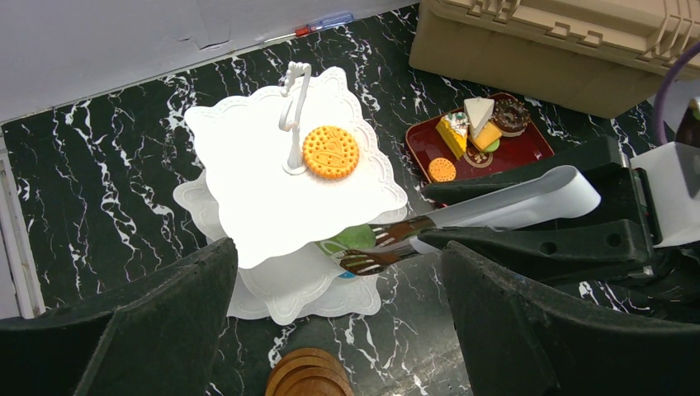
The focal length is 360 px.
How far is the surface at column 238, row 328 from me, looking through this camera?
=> 0.490 metres
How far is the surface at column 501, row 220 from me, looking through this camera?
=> 0.229 metres
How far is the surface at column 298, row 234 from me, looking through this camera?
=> 0.276 metres
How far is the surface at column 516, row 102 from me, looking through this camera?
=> 0.630 metres
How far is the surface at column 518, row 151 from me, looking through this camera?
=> 0.635 metres
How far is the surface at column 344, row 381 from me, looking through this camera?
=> 0.457 metres
